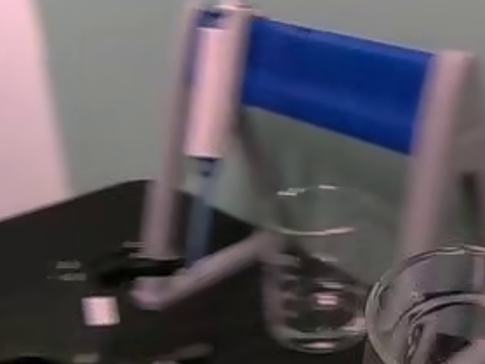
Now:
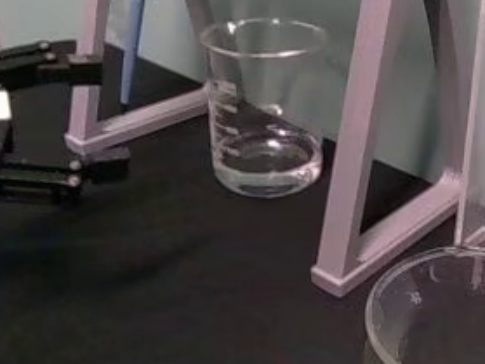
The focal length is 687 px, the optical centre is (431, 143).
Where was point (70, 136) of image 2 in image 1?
[142, 295]
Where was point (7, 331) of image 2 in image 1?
out of view
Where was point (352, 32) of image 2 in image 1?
[395, 195]
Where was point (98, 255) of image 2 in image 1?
out of view
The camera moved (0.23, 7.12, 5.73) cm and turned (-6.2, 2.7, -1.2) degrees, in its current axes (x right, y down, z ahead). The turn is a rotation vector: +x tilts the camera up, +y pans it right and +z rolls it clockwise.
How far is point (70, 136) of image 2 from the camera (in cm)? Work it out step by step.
Match in image 1: (142, 295)
Lens distortion: small
With the camera's turn undone = (142, 295) rotated by (6.2, -2.7, 1.2) degrees = (106, 215)
Disparity in y = 215 − 136 = 79 px
Pixels from centre = 215 − 143 = 72 px
Depth = (focal length × move down − pixels from centre × move ahead) ÷ disparity = (687 × 7.12 − 72 × 5.73) ÷ 79 = (4891.44 − 412.56) ÷ 79 = 4478.88 ÷ 79 = 56.7 cm
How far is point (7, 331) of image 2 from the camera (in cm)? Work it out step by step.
Match in image 1: out of view, so can't triangulate
Estimated depth ≈ 37.7 cm
